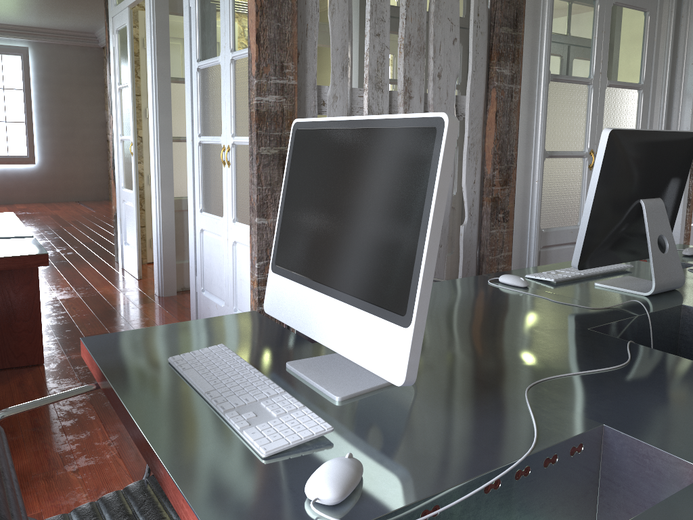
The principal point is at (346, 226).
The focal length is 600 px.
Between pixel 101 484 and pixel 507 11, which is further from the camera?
pixel 507 11

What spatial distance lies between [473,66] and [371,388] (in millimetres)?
2181

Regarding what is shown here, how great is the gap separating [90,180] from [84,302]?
296 inches

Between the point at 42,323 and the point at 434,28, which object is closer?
the point at 434,28

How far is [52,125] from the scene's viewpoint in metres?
10.6

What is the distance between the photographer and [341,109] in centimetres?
251

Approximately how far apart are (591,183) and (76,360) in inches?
107

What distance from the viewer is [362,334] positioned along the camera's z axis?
993 mm

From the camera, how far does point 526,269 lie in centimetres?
211

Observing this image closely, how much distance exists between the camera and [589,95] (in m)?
3.42

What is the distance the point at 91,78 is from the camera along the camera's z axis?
35.7 feet

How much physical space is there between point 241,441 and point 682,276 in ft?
4.94

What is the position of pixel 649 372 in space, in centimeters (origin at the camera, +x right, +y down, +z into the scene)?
(59, 29, 117)

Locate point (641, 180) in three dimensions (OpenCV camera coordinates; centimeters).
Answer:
(87, -13, 176)

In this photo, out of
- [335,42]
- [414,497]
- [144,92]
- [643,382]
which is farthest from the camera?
[144,92]

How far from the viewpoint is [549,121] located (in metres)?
3.27

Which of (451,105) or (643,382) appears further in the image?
(451,105)

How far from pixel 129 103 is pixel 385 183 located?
442cm

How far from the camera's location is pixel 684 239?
13.0ft

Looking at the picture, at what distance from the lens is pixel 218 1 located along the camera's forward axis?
321cm

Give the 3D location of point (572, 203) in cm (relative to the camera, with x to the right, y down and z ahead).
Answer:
(131, -13, 346)

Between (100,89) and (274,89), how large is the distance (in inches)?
390

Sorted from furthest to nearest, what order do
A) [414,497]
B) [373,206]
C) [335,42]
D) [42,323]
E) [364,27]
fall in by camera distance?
[364,27] → [42,323] → [335,42] → [373,206] → [414,497]
